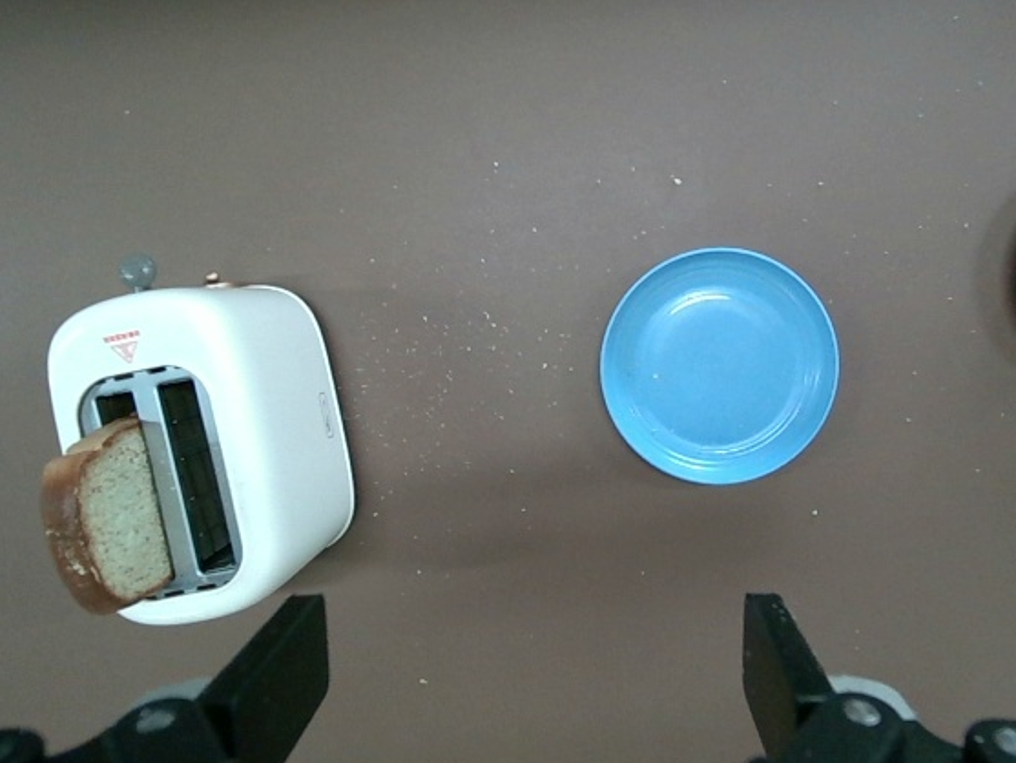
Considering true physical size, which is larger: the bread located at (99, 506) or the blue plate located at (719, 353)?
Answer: The blue plate.
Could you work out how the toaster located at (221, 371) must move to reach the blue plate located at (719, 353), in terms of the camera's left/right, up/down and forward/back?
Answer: 35.0 centimetres right, 1.0 centimetres up and 14.8 centimetres forward.
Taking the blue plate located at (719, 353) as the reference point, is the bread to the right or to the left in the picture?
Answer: Left.
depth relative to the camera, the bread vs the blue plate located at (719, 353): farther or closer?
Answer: Closer.
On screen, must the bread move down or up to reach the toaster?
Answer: Up.
